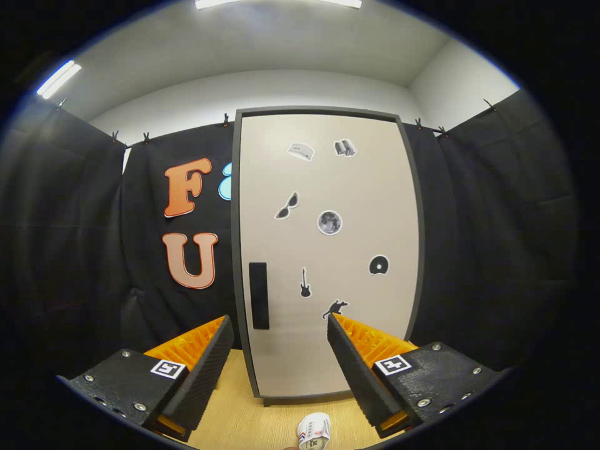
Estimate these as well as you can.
closer one (pixel (201,161), the shoe cabinet at pixel (334,187)): the shoe cabinet at pixel (334,187)
straight-line distance the dark vertical handle at pixel (259,295) to the shoe cabinet at pixel (334,187): 26 cm
pixel (185,157) depth from viewpoint: 86 cm
the dark vertical handle at pixel (259,295) observed depth: 33 cm
pixel (386,324) depth estimate: 35 cm
Euclidean pixel (297,360)–pixel (201,161): 98 cm
pixel (221,162) z distance from camera: 87 cm
distance camera to pixel (362,144): 37 cm
